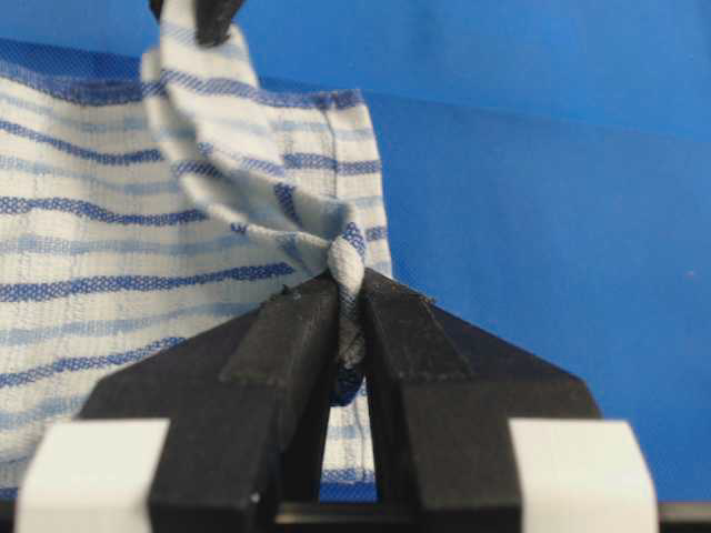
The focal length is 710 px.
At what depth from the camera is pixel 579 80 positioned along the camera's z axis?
0.32 m

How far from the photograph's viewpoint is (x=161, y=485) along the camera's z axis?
0.07 meters

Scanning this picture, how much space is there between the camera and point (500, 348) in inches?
4.17

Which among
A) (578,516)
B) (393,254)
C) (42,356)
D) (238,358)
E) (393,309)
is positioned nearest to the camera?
(578,516)

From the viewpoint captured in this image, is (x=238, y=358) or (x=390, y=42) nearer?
(x=238, y=358)

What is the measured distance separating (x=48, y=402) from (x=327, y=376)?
105 millimetres

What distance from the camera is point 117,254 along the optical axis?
223 millimetres

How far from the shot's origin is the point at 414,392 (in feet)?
0.29

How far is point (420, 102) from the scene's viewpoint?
0.29 m

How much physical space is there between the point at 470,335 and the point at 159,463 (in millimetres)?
59

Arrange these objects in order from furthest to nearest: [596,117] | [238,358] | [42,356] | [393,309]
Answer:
[596,117] > [42,356] > [393,309] > [238,358]

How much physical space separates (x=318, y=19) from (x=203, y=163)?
12.9cm

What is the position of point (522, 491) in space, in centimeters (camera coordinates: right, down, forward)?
(1.7, 2.1, 6.6)

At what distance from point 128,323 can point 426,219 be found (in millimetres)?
115

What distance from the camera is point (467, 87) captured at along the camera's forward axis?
30.1 centimetres

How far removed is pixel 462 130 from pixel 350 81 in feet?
0.17

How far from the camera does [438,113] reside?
29.1cm

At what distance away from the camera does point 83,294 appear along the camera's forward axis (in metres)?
0.22

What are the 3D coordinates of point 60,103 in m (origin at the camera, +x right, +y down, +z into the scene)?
(-0.095, -0.055, 0.236)

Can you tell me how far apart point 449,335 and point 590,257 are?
18.8 centimetres

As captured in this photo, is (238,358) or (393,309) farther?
(393,309)

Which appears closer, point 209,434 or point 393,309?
point 209,434

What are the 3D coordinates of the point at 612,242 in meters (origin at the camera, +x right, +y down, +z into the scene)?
(0.109, -0.010, 0.283)
